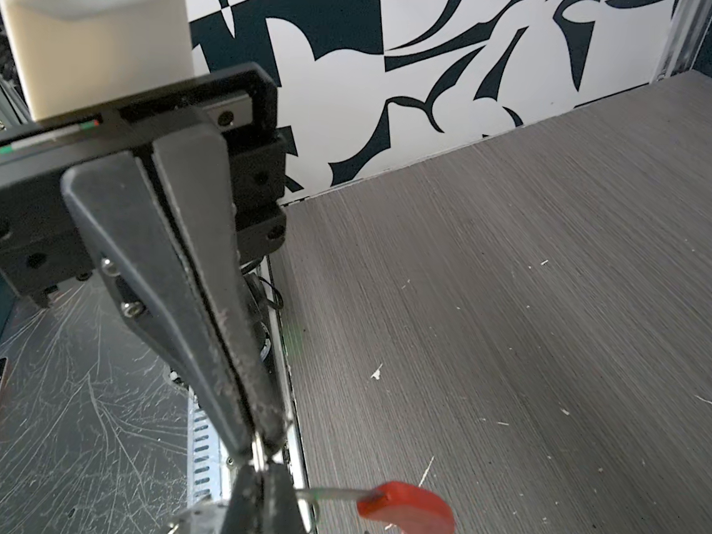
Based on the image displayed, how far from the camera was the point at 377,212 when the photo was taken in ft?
2.192

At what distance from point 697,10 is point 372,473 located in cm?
80.9

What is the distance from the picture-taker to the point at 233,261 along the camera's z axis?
10.4 centimetres

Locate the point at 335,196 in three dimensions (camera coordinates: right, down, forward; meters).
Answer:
(-0.040, -0.111, 0.706)

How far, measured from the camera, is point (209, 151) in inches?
4.35

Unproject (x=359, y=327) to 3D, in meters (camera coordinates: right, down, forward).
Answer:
(-0.002, 0.071, 0.544)

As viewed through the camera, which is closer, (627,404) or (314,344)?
(627,404)

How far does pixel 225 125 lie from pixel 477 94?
71.4cm

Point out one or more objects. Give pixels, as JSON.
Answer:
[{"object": "silver key", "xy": [190, 528]}]

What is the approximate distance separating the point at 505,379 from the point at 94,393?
0.503 metres

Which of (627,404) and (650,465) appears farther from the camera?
(627,404)

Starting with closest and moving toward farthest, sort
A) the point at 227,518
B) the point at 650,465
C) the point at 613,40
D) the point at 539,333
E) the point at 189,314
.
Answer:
the point at 227,518 < the point at 189,314 < the point at 650,465 < the point at 539,333 < the point at 613,40

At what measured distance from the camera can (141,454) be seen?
460mm

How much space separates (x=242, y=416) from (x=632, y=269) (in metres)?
0.573

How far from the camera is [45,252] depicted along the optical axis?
11.5 cm

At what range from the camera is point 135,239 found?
3.76 inches

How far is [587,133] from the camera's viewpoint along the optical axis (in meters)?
0.719

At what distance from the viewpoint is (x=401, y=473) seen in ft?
1.438
